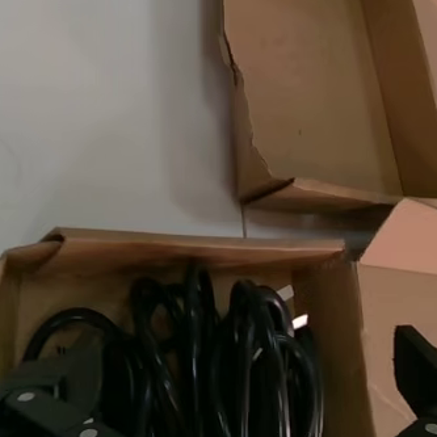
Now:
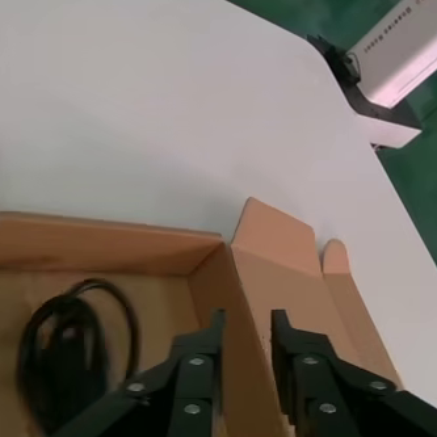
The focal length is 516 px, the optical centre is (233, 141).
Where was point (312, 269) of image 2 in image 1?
out of view
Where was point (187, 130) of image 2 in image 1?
out of view
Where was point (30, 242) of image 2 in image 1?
out of view
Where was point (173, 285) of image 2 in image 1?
out of view
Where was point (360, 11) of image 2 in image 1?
out of view
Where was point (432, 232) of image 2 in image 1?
out of view
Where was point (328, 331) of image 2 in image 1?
out of view
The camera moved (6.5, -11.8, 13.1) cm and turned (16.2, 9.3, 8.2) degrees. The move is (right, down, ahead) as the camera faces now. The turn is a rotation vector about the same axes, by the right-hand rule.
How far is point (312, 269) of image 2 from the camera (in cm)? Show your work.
In image 1: out of view, so can't triangulate
Depth by eye ≈ 49.8 cm
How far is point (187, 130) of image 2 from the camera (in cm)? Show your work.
In image 1: out of view, so can't triangulate
Depth by eye ≈ 54.4 cm
